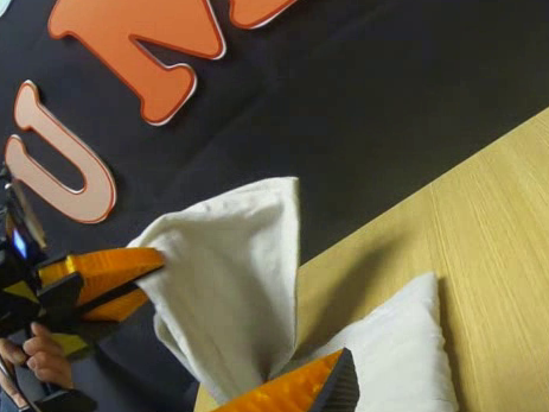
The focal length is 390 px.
[INFO] proximity winner the spot at (325, 13) vs the spot at (417, 151): spot at (325, 13)
[INFO] measured depth of the spot at (474, 329) (mm): 303
[INFO] the spot at (117, 178) camera distance (mm): 642
[INFO] lens-to-spot at (479, 140) distance (mm): 490
[INFO] the spot at (530, 317) range from camera (mm): 257
[INFO] distance between the spot at (117, 178) and the spot at (479, 140) (mm): 609
[INFO] distance camera to the spot at (511, 280) (mm): 302
